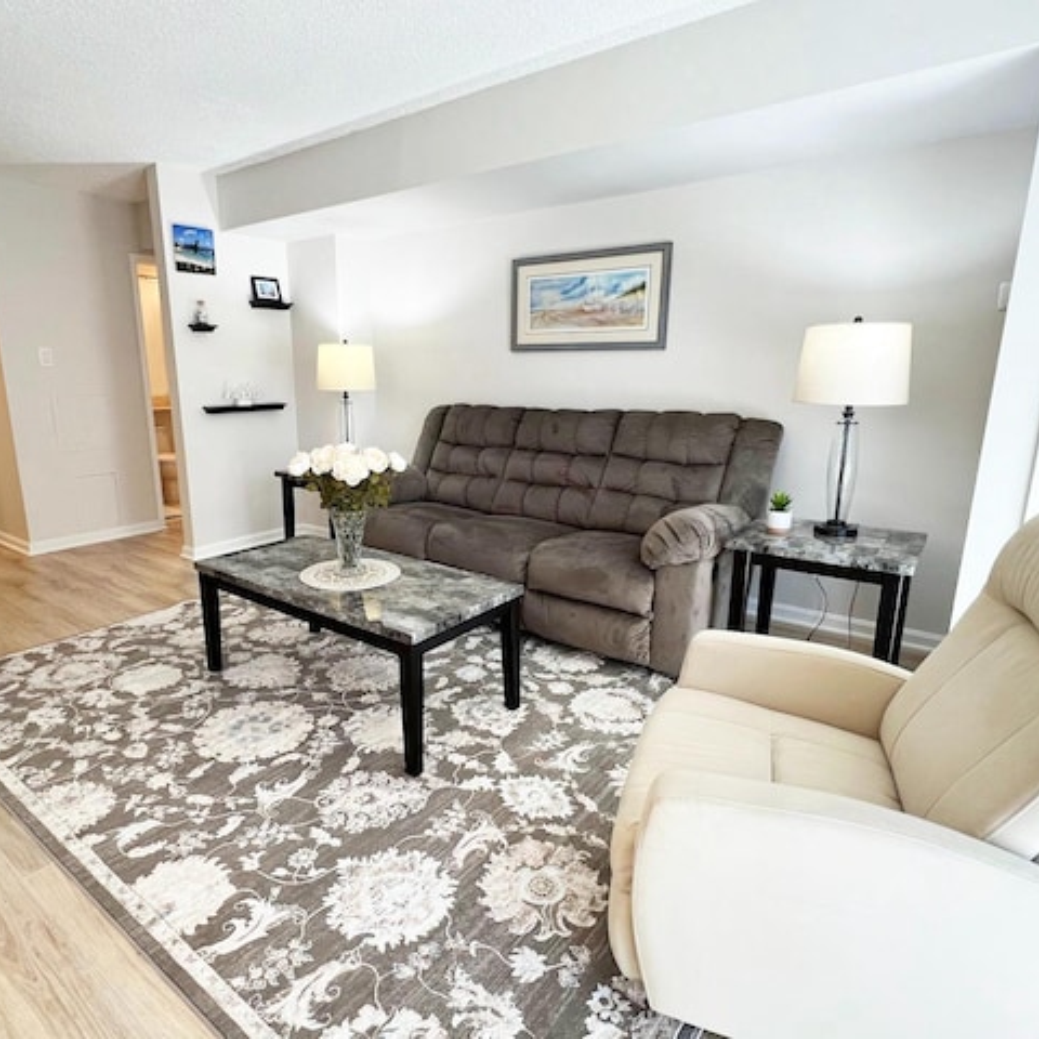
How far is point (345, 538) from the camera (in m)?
2.457
